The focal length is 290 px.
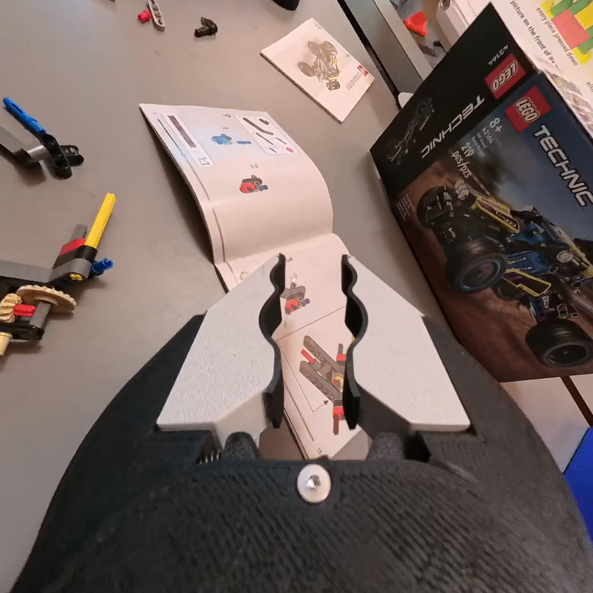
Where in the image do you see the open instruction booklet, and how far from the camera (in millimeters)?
(253, 200), 190 millimeters

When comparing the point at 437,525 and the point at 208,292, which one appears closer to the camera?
the point at 437,525

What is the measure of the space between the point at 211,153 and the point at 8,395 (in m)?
0.165

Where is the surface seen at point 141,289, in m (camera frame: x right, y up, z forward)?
(-0.084, 0.005, 0.164)

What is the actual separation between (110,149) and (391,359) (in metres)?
0.207

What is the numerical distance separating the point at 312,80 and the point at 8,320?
33.0cm

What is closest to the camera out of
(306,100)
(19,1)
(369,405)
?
(369,405)

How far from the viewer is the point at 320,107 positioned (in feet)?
0.965

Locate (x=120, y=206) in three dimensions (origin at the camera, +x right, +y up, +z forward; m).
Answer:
(-0.102, 0.054, 0.174)

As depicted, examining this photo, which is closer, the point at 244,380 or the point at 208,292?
the point at 244,380

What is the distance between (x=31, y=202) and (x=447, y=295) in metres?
0.296

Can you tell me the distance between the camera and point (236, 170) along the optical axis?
193mm

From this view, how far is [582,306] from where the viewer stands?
0.575ft

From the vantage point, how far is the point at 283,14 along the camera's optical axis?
324 millimetres

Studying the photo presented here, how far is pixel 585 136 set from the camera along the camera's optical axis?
15.7 cm

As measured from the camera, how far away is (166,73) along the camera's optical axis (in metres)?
0.221

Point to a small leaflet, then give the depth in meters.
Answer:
(317, 68), 0.312 meters

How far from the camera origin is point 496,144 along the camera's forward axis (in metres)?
0.194

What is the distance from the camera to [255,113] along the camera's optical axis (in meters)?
0.246
